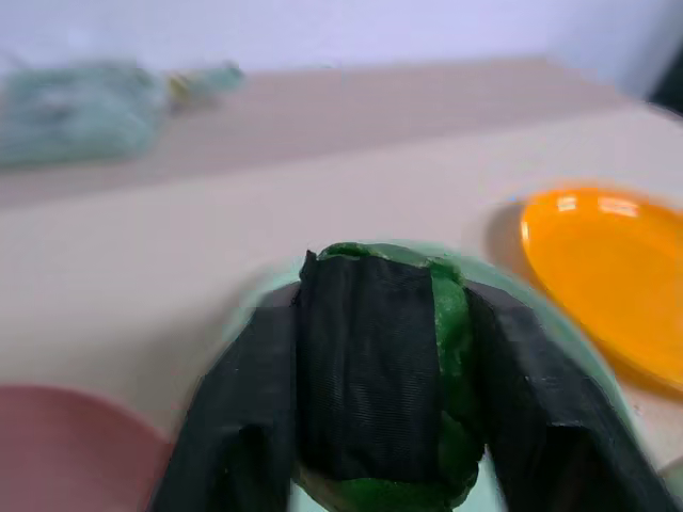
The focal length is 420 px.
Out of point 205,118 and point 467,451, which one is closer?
point 467,451

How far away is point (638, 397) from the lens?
0.231 m

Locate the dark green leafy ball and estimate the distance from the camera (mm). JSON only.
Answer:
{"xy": [448, 321], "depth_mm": 84}

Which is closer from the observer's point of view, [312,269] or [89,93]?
[312,269]

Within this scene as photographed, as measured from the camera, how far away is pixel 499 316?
3.04 inches

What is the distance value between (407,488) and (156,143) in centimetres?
36.0

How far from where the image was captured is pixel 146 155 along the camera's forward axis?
1.122 feet

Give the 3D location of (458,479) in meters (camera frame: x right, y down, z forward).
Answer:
(0.021, 0.040, 0.074)

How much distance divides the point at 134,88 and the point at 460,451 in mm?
413

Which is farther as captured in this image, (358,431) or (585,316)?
(585,316)

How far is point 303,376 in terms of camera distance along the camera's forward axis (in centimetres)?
7.4

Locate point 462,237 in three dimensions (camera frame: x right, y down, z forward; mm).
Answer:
(90, -15, 314)

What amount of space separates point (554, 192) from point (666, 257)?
0.326 ft

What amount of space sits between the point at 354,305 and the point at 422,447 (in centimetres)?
2.7

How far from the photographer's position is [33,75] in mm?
398

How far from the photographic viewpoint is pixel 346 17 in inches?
20.83

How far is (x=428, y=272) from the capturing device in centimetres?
8.6

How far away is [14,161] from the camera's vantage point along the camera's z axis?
30.6 centimetres
